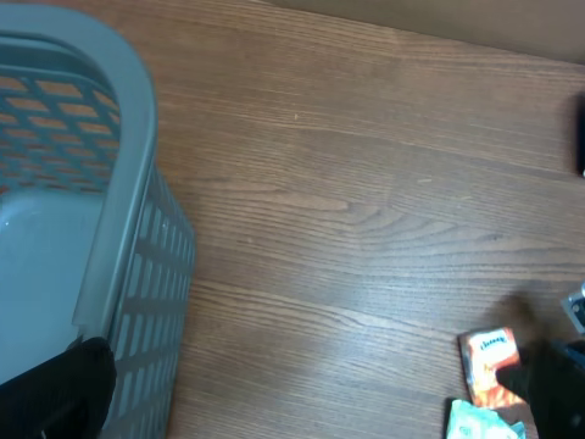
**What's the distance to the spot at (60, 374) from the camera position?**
~80 mm

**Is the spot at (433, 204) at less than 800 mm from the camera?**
yes

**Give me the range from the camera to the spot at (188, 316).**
~448 mm

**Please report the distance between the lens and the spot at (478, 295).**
~440 mm

